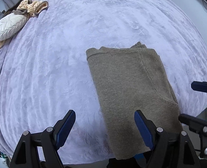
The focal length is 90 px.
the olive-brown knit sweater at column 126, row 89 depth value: 221 millimeters
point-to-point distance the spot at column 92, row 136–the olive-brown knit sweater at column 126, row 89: 155 millimeters
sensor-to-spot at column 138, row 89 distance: 219 millimeters
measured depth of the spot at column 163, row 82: 223 millimeters
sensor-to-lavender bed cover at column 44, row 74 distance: 288 millimeters
